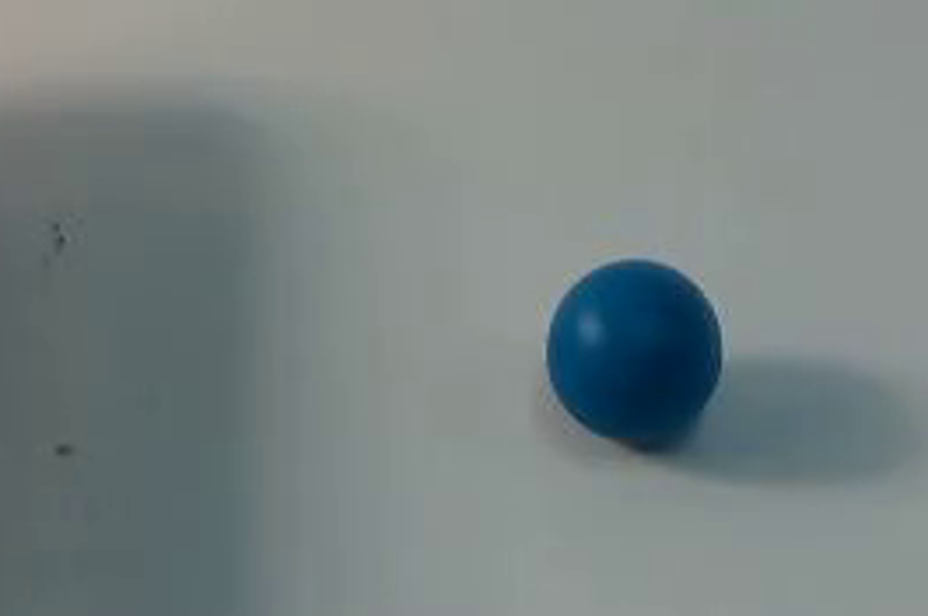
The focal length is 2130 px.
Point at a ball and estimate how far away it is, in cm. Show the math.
Pixel: (635, 344)
Endpoints: (604, 440), (663, 264)
Span in pixels = sqrt((663 - 604)**2 + (440 - 264)**2) = 186 px
Physical span ~ 4.4 cm
Distance from the camera = focal length * physical span / span in pixels = 2130 * 4.4 / 186 = 50.4 cm
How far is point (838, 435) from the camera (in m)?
0.53
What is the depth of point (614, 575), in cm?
49.9
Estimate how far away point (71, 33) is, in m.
0.64
